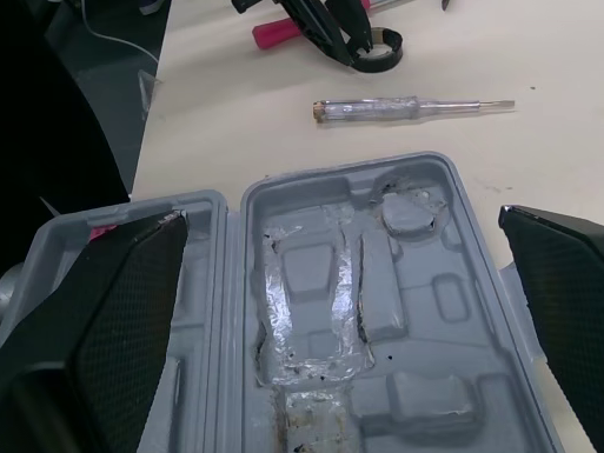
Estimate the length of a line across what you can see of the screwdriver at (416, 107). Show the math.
Real span ≈ 13.0 cm
Opposite edges: (313, 112), (514, 103)
Apparent span = √((514 − 313)² + (112 − 103)²) = 201 px
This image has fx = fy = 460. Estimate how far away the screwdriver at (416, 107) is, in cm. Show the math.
Distance from the camera = focal length × real span ÷ apparent span = 460 × 13.0 ÷ 201 = 29.8 cm
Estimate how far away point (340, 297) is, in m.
0.224
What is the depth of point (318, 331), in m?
0.215
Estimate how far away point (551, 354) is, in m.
0.083
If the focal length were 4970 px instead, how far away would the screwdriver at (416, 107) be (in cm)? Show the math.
Distance from the camera = focal length × real span ÷ apparent span = 4970 × 13.0 ÷ 201 = 321.4 cm
